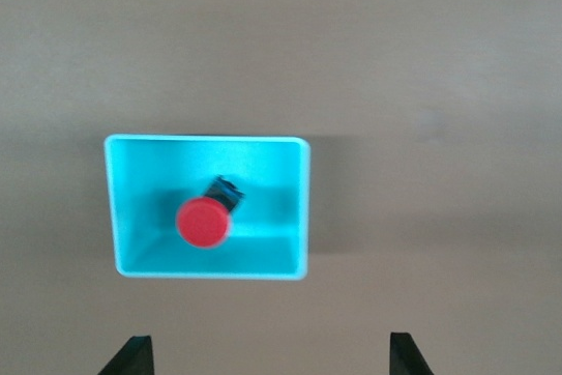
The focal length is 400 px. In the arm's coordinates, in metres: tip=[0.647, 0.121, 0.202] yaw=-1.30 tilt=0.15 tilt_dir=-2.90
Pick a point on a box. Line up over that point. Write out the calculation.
Box: at (302, 207)
Where the gripper would land: (288, 206)
Error right in the image ~ 0.013 m
Error up in the image ~ 0.015 m
Image right, in the arm's axes = (cos(yaw), sin(yaw)) = (cos(-1.30), sin(-1.30)) = (0.267, -0.964)
Image up, in the arm's axes = (-sin(yaw), cos(yaw)) = (0.964, 0.267)
Move = error right * image right + error up * image up = 0.013 * (0.267, -0.964) + 0.015 * (0.964, 0.267) = (0.018, -0.009) m
Target = tip + move = (0.647, 0.121) + (0.018, -0.009) = (0.665, 0.112) m
Distance to move = sqrt(0.018**2 + (-0.009)**2) = 0.02012 m
Already lined up (within 0.02 m)? 0.02012 >= 0.02, so no
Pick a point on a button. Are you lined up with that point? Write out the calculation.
Button: at (205, 222)
Where the gripper would land: (288, 206)
Error right in the image ~ -0.057 m
Error up in the image ~ 0.012 m (as if seen from straight overhead; perspective puts the point's pixel below the landing spot)
Image right, in the arm's axes = (cos(yaw), sin(yaw)) = (cos(-1.30), sin(-1.30)) = (0.267, -0.964)
Image up, in the arm's axes = (-sin(yaw), cos(yaw)) = (0.964, 0.267)
Move = error right * image right + error up * image up = -0.057 * (0.267, -0.964) + 0.012 * (0.964, 0.267) = (-0.004, 0.058) m
Target = tip + move = (0.647, 0.121) + (-0.004, 0.058) = (0.643, 0.179) m
Distance to move = sqrt((-0.004)**2 + 0.058**2) = 0.058 m
Lined up (within 0.02 m)? 0.058 >= 0.02, so no
